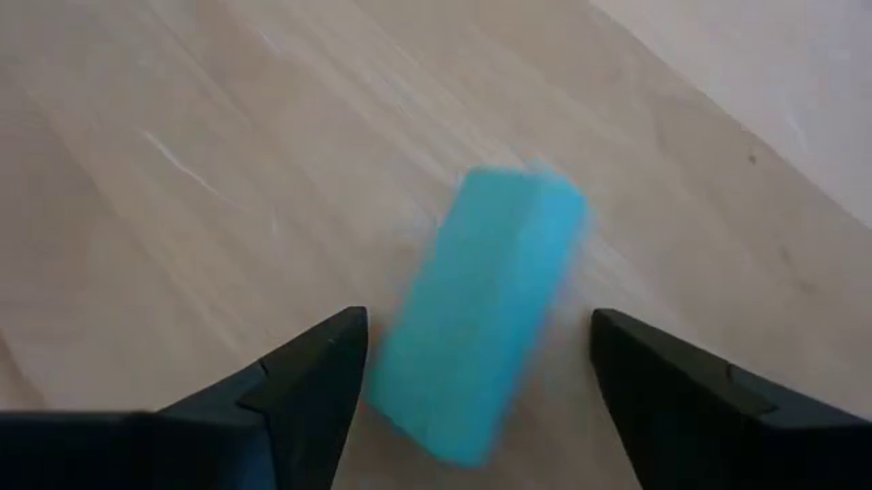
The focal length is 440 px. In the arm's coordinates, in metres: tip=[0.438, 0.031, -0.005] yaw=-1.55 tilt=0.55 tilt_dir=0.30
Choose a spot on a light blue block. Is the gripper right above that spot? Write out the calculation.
Light blue block: at (480, 327)
Spot straight below the gripper: (480, 321)
Offset right in the image ≈ 0.001 m
Offset up in the image ≈ -0.001 m
Image right, in the arm's axes = (cos(yaw), sin(yaw)) = (cos(-1.55), sin(-1.55)) = (0.021, -1.000)
Image up, in the arm's axes = (-sin(yaw), cos(yaw)) = (1.000, 0.021)
Move = offset right * image right + offset up * image up = 0.001 * (0.021, -1.000) + (-0.001) * (1.000, 0.021) = (-0.001, -0.001) m
Target = tip + move = (0.438, 0.031) + (-0.001, -0.001) = (0.437, 0.030) m
Length of the move = sqrt((-0.001)^2 + (-0.001)^2) = 0.001 m
Lined up (within 0.02 m)? 0.001 < 0.02, so yes
